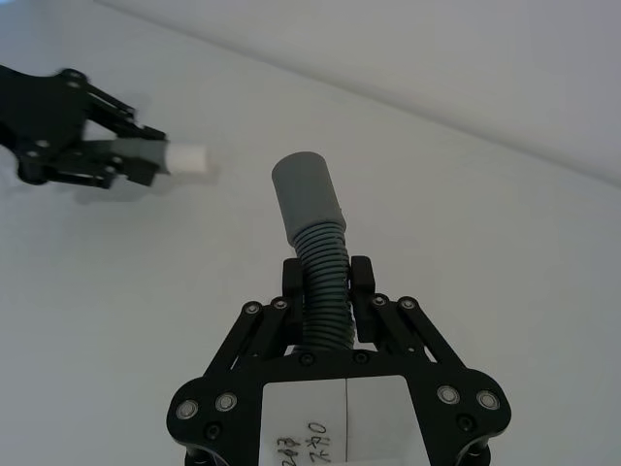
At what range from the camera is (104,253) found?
9.88 inches

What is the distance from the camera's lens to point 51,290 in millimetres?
236

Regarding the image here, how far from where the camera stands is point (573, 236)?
263mm

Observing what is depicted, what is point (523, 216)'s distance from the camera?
0.893 feet

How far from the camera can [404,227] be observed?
266 millimetres

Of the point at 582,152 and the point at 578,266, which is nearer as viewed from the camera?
the point at 578,266

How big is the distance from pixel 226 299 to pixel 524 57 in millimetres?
292

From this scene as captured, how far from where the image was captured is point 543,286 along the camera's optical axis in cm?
24.2

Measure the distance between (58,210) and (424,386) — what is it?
275 millimetres

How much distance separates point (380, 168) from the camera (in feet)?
0.97

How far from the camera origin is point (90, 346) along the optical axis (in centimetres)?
21.7

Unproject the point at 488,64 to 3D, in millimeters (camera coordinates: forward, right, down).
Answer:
(316, 147, -141)

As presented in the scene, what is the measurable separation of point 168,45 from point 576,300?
1.396 feet

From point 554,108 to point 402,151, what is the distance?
0.442ft

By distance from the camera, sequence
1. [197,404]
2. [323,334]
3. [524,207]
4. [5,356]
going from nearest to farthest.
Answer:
1. [197,404]
2. [323,334]
3. [5,356]
4. [524,207]

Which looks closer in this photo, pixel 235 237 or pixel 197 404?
pixel 197 404

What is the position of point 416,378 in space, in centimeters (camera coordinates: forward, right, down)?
(11.5, 3.2, 4.4)

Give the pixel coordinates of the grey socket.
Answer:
(305, 192)
